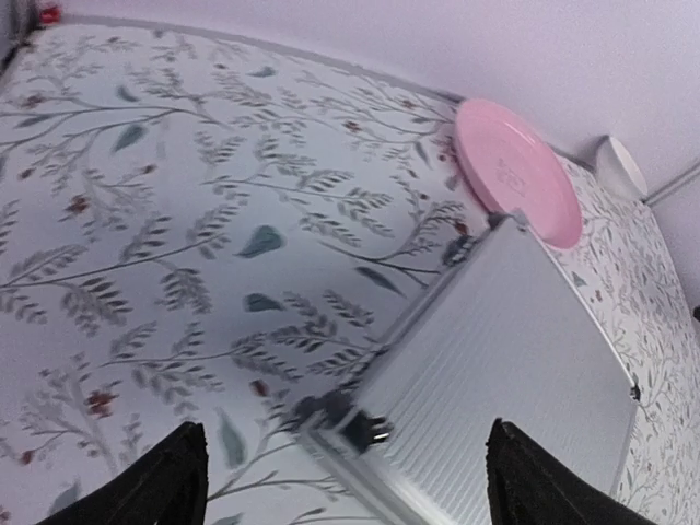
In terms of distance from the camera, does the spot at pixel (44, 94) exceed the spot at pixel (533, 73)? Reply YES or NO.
NO
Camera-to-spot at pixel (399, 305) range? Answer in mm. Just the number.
247
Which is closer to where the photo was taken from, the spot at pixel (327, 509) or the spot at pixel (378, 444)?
spot at pixel (378, 444)
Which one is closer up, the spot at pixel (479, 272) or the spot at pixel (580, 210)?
spot at pixel (479, 272)
